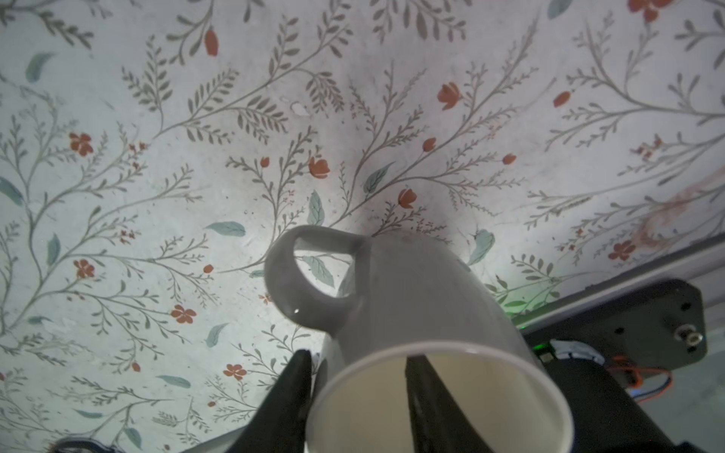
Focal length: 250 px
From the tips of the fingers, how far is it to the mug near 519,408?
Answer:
0.06m
